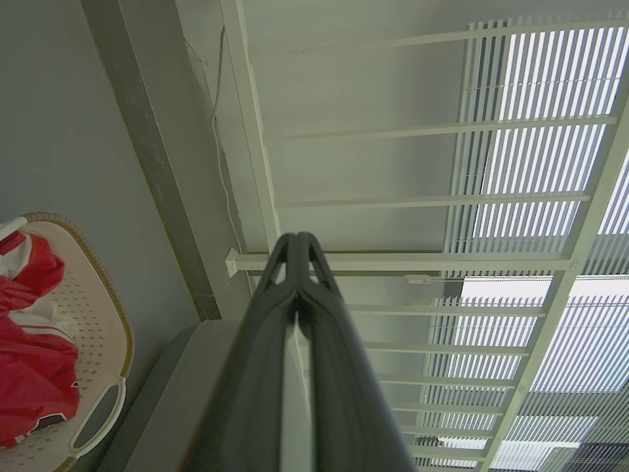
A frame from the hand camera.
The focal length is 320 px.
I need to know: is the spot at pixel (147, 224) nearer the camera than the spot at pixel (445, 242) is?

Yes.

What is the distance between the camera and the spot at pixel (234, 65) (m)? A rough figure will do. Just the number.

0.70

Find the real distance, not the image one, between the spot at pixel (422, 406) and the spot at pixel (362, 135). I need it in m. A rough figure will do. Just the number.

1.21

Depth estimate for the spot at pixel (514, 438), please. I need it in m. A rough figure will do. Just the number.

1.64

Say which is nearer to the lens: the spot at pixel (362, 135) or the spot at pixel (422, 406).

spot at pixel (362, 135)

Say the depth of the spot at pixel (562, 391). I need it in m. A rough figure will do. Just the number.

1.43

